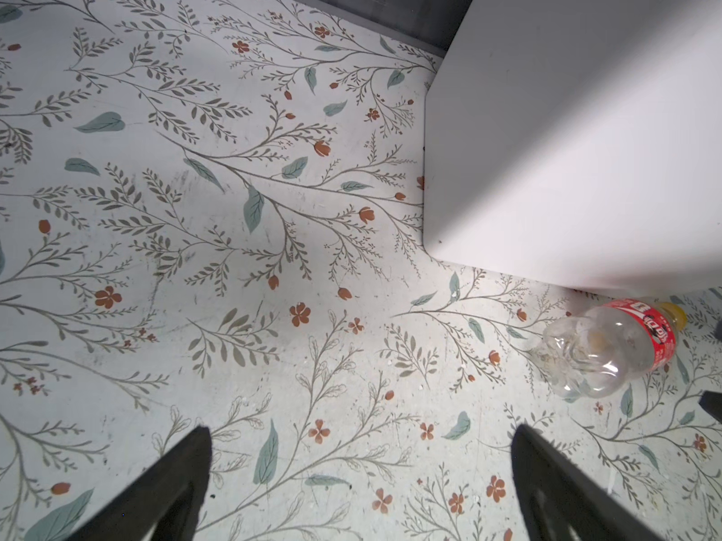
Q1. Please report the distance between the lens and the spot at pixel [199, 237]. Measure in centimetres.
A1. 23.3

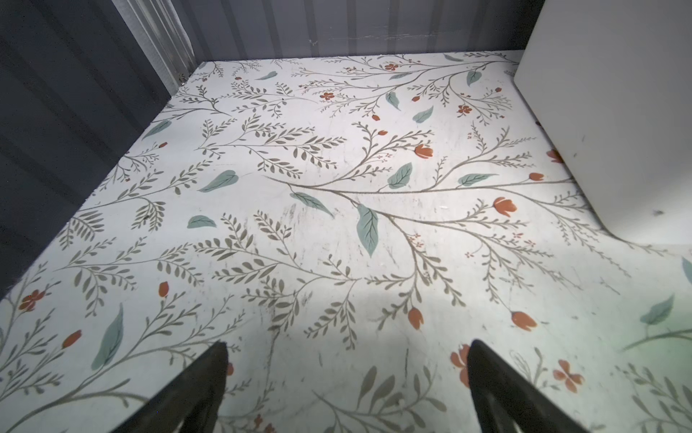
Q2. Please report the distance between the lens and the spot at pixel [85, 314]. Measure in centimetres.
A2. 14.8

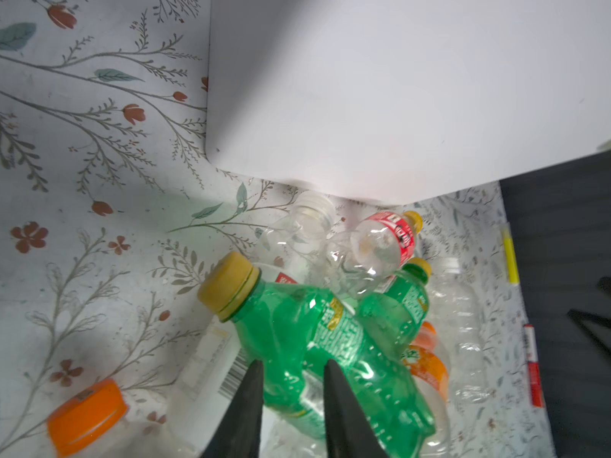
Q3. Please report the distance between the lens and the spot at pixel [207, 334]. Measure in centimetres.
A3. 16.0

